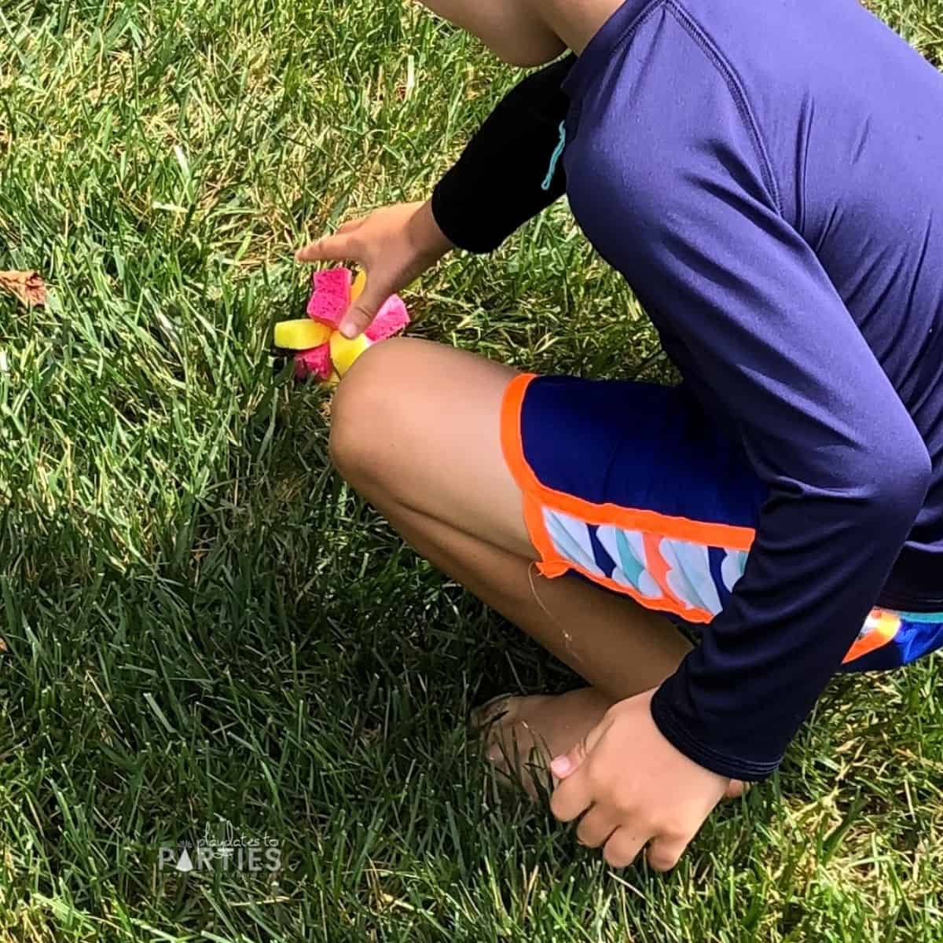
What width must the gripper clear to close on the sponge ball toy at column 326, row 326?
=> 8 cm
